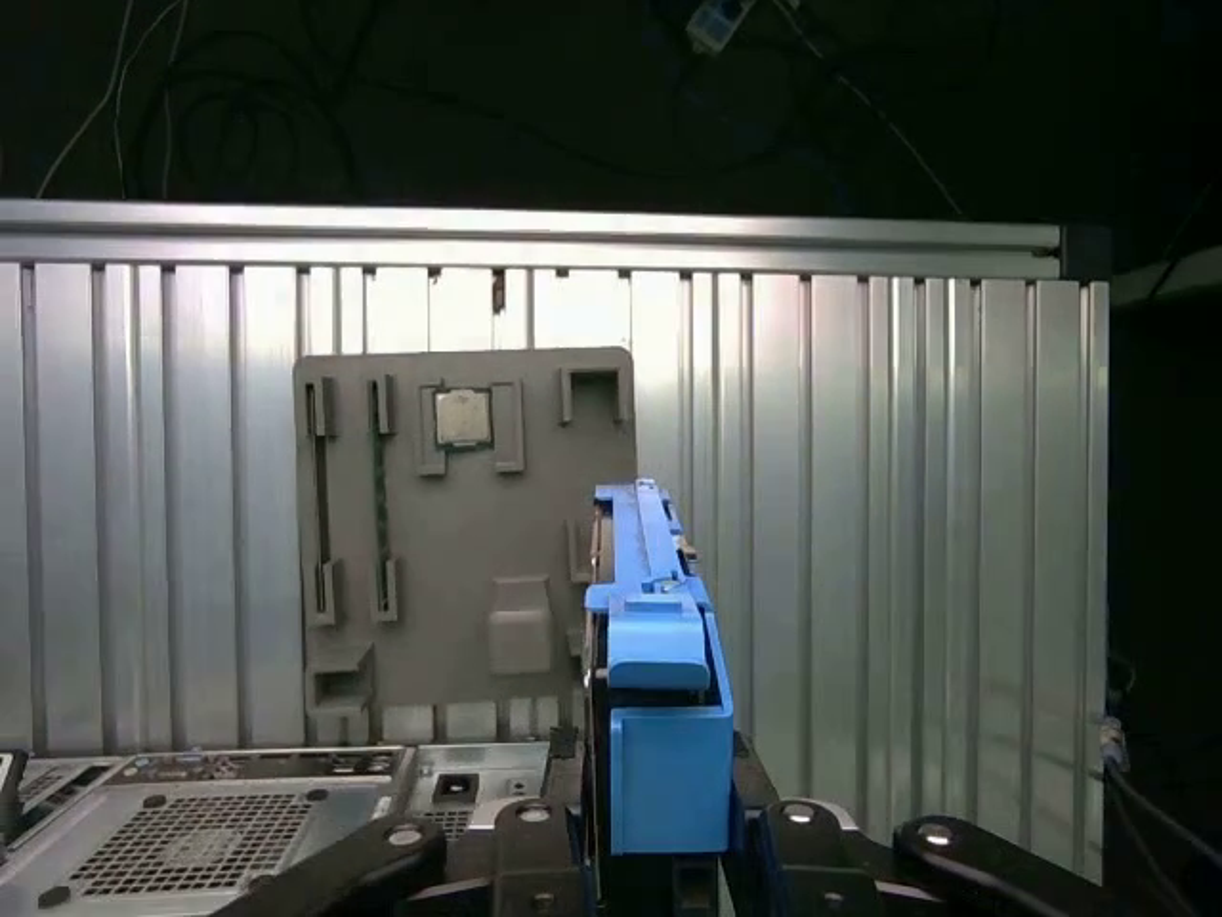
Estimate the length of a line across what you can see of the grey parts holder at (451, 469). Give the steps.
True size ~ 21.2 cm
Edge pixels: (463, 354), (474, 700)
Size in the image = sqrt((474 - 463)**2 + (700 - 354)**2) = 346 px
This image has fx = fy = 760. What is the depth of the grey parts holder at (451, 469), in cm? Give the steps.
Depth = focal length * true size / size in the image = 760 * 21.2 / 346 = 46.6 cm
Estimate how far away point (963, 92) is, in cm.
134.3
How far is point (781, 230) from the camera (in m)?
0.487
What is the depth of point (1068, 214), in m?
1.381
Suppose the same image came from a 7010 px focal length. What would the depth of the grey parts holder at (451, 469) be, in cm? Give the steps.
Depth = focal length * true size / size in the image = 7010 * 21.2 / 346 = 429.5 cm
